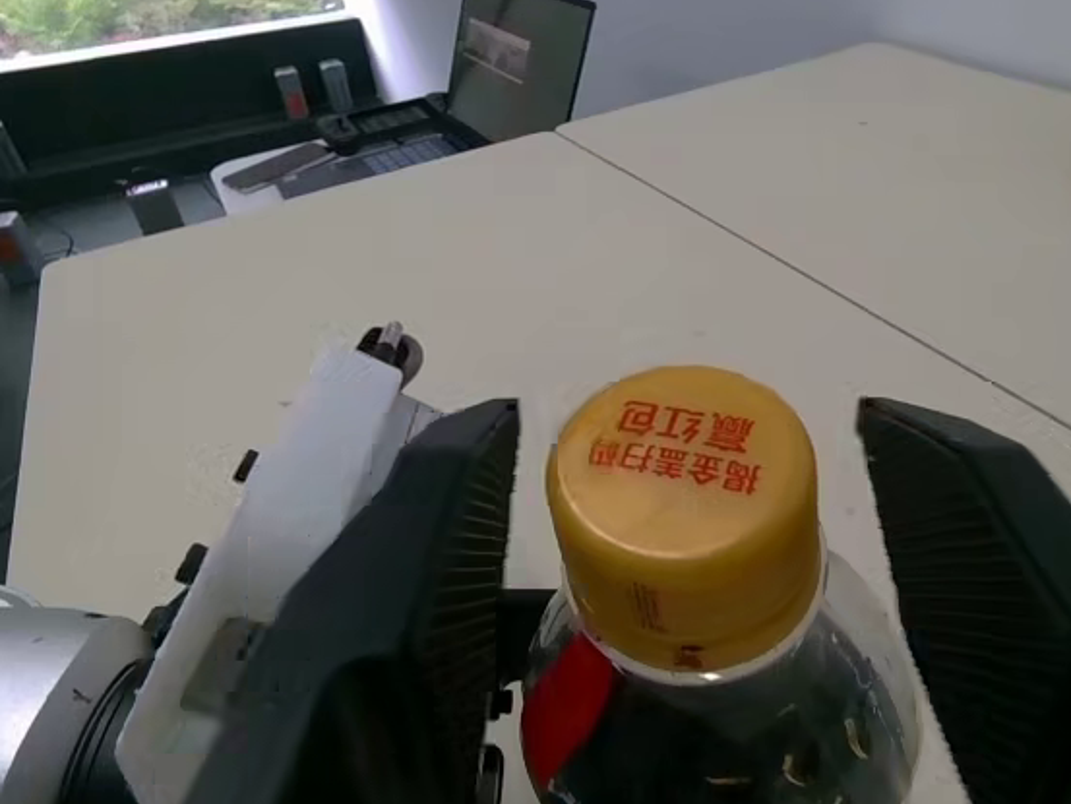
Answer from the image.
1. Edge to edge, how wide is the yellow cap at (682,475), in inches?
1.1 inches
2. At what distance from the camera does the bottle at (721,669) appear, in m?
0.082 metres
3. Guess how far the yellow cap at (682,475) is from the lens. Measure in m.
0.080 metres
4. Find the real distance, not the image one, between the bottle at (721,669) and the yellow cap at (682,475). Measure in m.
0.022 metres
